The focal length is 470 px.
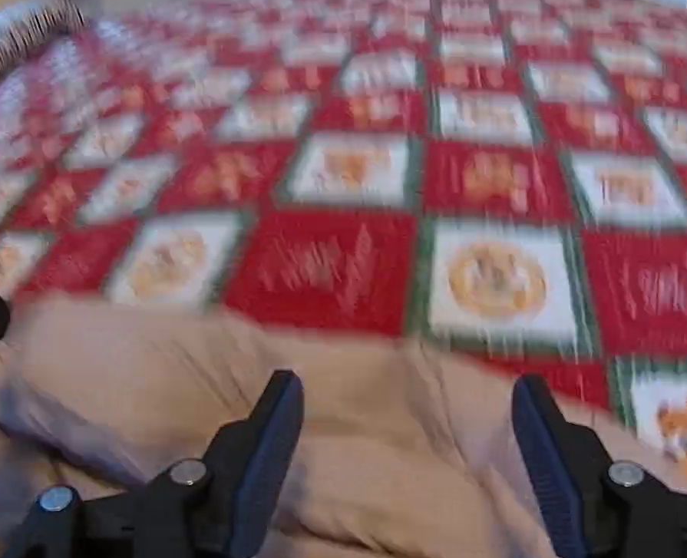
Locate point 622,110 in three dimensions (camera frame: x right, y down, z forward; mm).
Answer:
(237, -146, 335)

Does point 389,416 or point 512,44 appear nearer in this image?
point 389,416

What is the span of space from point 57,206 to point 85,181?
0.115ft

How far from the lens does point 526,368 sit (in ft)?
0.611

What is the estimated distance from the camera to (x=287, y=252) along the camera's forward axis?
0.251m

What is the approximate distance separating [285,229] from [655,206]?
0.749ft

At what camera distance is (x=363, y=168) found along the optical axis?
0.299 m

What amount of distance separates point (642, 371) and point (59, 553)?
0.212 meters

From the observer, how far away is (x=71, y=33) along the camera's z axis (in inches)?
39.99

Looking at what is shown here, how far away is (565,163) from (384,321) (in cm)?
17.9

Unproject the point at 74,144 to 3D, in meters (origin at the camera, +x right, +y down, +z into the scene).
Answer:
(-0.287, -0.136, 0.424)

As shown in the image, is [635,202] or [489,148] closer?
[635,202]

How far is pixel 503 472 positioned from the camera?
0.132 metres

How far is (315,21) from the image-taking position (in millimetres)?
605

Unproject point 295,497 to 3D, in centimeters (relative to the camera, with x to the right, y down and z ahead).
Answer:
(-1.6, 6.8, 13.5)

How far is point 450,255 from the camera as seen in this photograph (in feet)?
0.775

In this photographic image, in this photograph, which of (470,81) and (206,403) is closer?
(206,403)

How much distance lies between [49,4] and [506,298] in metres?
1.350

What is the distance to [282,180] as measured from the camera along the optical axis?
30.2cm

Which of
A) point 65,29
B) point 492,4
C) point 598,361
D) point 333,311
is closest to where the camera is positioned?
point 598,361

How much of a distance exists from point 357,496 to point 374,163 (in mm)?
220

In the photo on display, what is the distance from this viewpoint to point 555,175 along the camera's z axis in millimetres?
277

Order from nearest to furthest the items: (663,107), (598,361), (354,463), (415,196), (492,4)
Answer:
1. (354,463)
2. (598,361)
3. (415,196)
4. (663,107)
5. (492,4)
